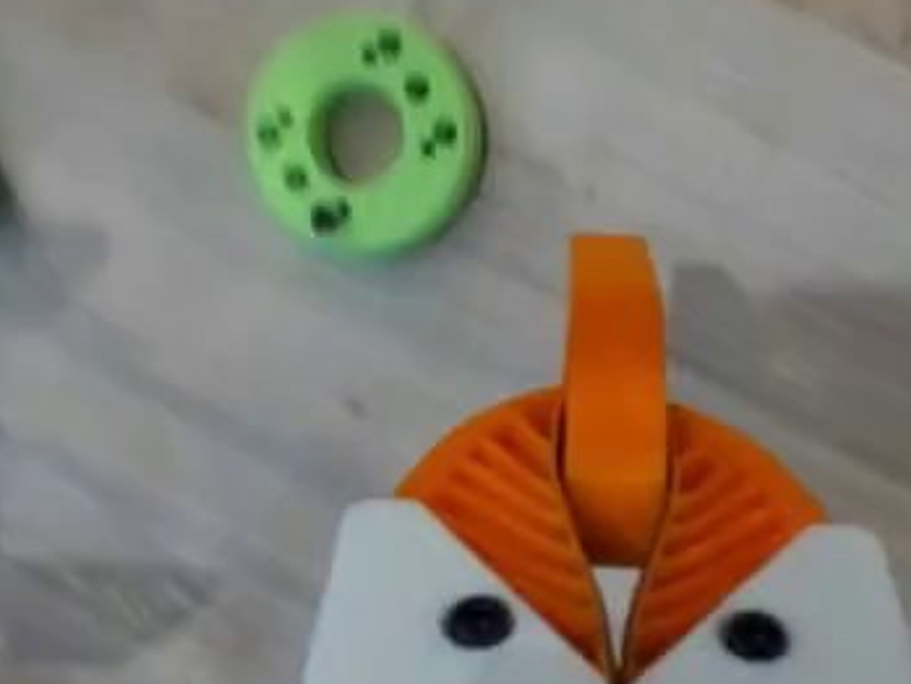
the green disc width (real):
9.0 cm
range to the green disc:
35.9 cm
